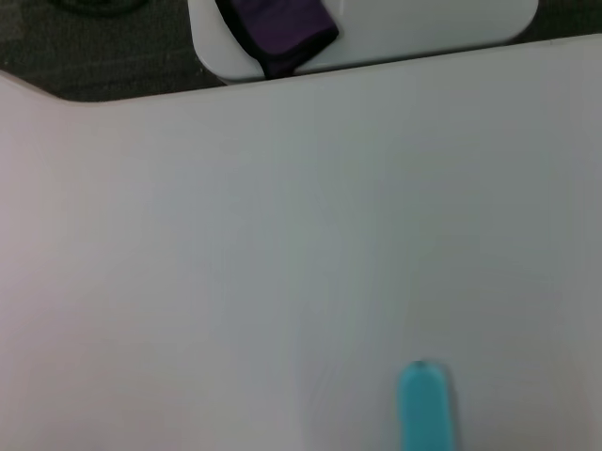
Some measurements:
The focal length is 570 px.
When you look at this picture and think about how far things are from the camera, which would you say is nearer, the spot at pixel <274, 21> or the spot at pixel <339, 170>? the spot at pixel <339, 170>
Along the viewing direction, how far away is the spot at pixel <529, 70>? ~171 mm
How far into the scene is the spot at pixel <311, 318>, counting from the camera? ~184 mm
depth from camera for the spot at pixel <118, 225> ~187 mm
